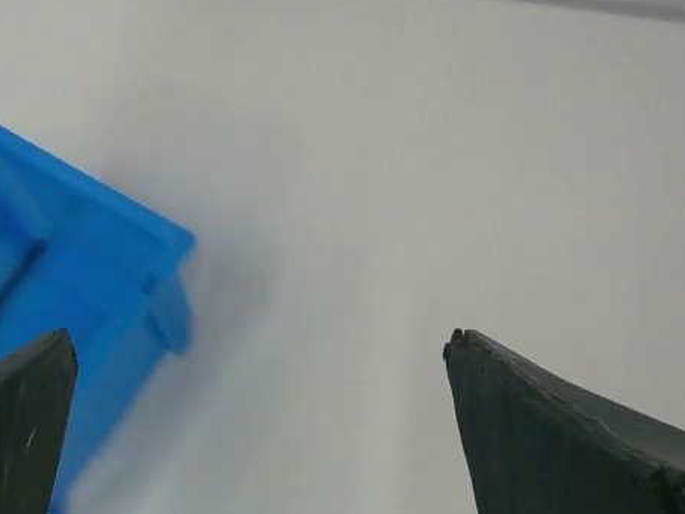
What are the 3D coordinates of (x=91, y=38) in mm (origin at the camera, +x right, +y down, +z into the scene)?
(-213, -185, 535)

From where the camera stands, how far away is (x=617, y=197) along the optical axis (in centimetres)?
49.9

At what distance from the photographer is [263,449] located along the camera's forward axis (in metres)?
0.404

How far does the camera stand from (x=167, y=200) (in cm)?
47.5

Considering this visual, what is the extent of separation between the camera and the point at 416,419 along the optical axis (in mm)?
420

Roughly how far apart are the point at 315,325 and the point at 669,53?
36.9cm

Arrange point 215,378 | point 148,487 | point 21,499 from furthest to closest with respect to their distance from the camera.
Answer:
point 215,378 → point 148,487 → point 21,499

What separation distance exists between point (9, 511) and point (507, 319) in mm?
385

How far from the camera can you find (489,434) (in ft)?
0.412

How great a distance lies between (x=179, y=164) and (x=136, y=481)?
0.232 metres

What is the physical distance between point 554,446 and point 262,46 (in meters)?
0.495

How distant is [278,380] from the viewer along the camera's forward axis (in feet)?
1.389

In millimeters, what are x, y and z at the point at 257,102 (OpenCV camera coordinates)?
(-68, -123, 517)

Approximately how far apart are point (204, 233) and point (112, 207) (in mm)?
118

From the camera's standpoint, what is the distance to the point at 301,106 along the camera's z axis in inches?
20.36

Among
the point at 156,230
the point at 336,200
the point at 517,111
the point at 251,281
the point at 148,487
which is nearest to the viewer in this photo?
the point at 156,230

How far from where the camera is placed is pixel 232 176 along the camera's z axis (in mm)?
487

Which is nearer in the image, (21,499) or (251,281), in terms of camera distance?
(21,499)

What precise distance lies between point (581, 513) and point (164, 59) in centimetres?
51.4

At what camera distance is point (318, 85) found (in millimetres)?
526

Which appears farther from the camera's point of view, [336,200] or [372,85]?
[372,85]

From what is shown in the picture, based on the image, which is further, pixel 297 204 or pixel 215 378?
pixel 297 204

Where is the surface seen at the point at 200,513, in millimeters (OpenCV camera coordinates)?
(-86, 155, 385)
